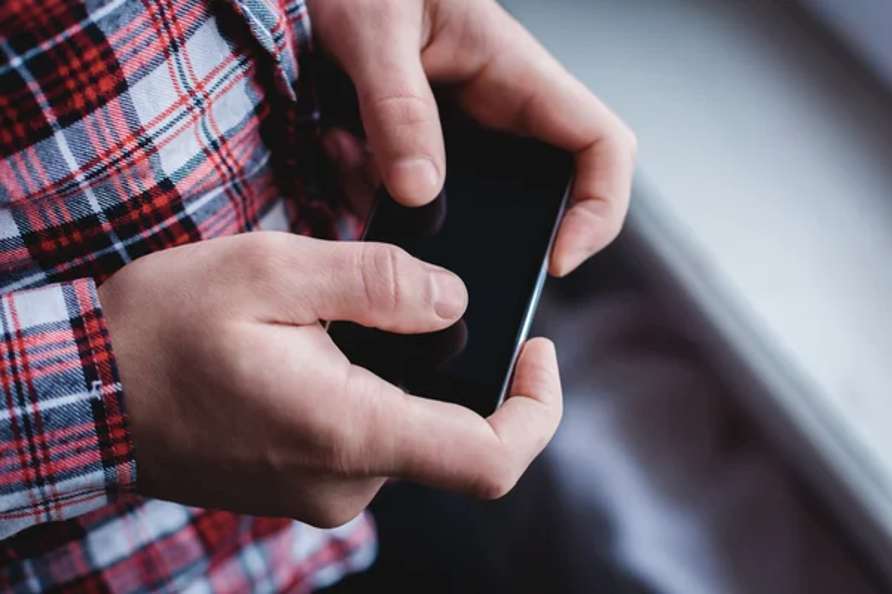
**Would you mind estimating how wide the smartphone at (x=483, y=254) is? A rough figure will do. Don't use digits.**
Fifty-four millimetres

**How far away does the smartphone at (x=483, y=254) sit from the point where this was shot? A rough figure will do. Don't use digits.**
Three hundred thirty millimetres

